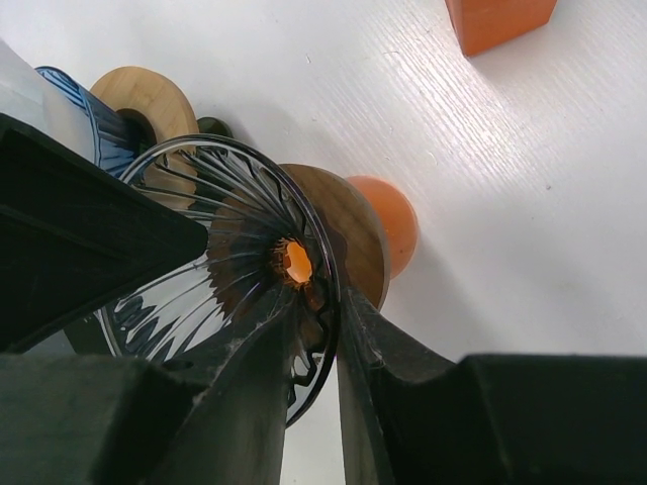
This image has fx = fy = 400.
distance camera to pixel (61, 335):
50.1cm
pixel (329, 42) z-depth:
32.2cm
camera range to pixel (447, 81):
28.9cm
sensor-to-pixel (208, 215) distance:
18.8cm
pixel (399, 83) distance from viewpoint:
30.3cm
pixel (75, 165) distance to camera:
12.3cm
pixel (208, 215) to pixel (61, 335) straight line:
44.0cm
